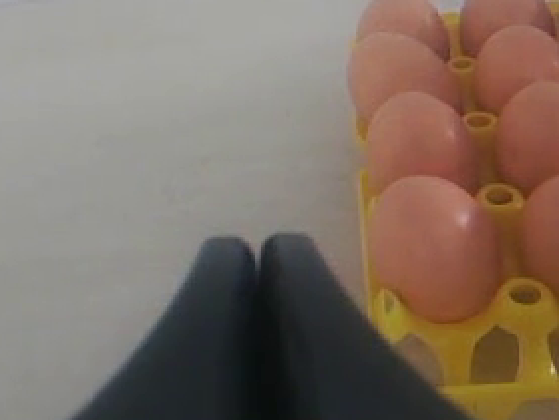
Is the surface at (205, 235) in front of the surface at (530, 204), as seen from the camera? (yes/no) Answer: No
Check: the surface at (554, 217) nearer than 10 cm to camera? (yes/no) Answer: No
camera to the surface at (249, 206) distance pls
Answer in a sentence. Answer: The picture puts the surface at (249, 206) at a depth of 41.4 cm.
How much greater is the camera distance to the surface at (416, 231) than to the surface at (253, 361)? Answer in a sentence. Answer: The camera's distance to the surface at (416, 231) is greater than its distance to the surface at (253, 361) by 19.2 cm.
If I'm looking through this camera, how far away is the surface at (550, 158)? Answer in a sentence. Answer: The range from the camera to the surface at (550, 158) is 32.2 cm.
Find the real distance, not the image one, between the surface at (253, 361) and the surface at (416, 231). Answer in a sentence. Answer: The surface at (253, 361) and the surface at (416, 231) are 19.7 cm apart.
